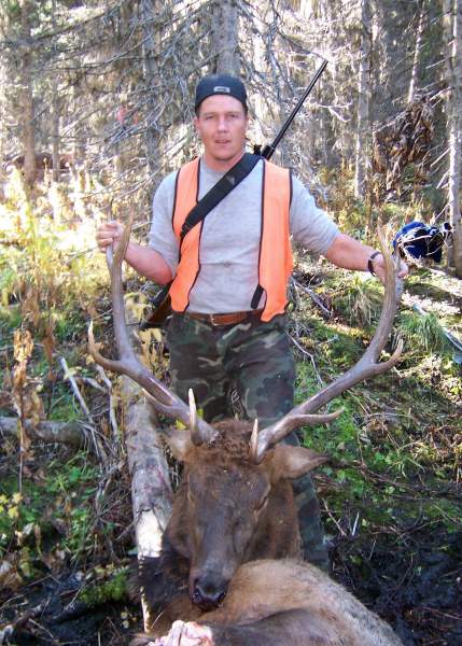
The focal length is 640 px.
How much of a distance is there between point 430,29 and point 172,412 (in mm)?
16242

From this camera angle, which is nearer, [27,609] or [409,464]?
[27,609]

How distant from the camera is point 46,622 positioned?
13.7 feet

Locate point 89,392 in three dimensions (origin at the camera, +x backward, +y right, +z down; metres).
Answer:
(-6.29, -1.38, 0.68)

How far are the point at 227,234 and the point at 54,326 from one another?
10.2 ft

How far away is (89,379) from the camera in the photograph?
6184 millimetres

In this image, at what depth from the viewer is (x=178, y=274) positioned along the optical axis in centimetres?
441

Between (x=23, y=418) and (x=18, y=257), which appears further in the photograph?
(x=18, y=257)

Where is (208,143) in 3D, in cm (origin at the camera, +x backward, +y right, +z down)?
(-418, -15, -117)

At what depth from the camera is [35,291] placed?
6.72 m

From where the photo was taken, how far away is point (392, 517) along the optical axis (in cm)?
534

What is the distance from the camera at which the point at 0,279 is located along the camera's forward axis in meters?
7.54

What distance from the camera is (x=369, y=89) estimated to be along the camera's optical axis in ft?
55.3

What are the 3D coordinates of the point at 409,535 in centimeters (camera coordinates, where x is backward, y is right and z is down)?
(-512, 143, 170)

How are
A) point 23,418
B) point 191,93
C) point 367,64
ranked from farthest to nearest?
point 367,64, point 191,93, point 23,418

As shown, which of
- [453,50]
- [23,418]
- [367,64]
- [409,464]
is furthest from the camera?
[367,64]

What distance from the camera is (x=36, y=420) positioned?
5.26 m

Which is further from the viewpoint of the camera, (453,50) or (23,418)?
(453,50)

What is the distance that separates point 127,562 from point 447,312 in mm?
5623

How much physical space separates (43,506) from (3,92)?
57.5 feet

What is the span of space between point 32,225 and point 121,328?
13.6 feet

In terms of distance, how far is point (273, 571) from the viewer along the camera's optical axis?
124 inches

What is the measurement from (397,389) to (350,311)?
54.0 inches
